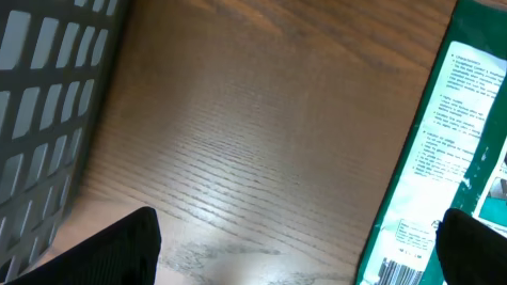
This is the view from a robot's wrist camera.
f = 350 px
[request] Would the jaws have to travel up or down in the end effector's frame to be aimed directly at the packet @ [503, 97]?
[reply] Down
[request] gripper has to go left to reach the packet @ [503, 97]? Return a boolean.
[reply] False
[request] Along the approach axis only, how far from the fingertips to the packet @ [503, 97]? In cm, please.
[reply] 19.3 cm
